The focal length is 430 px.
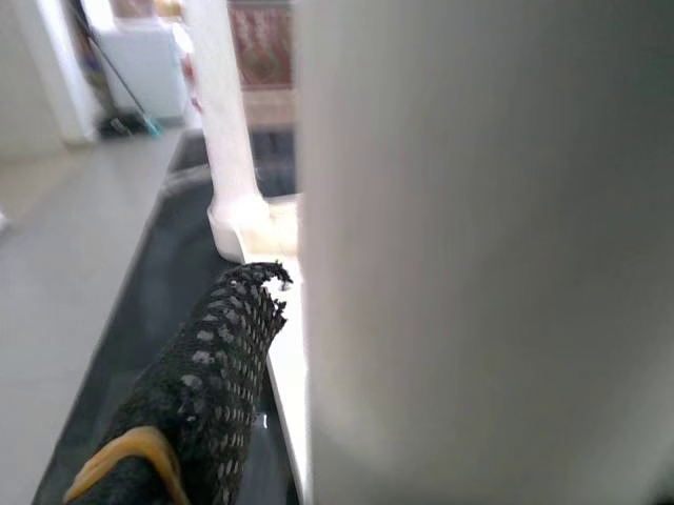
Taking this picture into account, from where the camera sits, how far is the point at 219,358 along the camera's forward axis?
0.067 m

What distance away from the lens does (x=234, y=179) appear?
38.1 cm

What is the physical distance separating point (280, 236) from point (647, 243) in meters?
0.350

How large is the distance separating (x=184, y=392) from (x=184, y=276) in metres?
0.301

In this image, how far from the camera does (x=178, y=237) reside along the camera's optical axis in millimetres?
397

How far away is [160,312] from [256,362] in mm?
257

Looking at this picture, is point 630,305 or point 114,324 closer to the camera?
point 630,305

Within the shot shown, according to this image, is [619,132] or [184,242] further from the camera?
[184,242]

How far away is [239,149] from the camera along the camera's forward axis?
1.233 ft

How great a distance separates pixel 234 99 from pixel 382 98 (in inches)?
13.58

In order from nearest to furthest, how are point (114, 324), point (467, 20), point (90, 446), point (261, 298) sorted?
point (467, 20)
point (261, 298)
point (90, 446)
point (114, 324)

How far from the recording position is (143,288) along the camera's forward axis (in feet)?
1.087

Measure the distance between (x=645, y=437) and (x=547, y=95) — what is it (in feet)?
0.134

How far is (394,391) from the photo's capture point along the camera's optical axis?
0.165ft

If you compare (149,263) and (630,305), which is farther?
(149,263)

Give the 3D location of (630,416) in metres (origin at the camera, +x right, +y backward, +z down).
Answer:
(0.032, -0.046, 0.019)

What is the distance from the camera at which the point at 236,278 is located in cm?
9.0

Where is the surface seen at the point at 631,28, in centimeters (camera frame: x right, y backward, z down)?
(2.2, -3.2, -1.6)

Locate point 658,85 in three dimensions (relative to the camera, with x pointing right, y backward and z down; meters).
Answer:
(0.025, -0.033, -0.012)

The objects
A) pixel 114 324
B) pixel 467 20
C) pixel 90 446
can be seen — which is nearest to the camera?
pixel 467 20

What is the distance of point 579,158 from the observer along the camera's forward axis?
0.035 m

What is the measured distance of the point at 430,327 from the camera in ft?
0.148

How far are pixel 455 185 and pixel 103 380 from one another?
10.79 inches
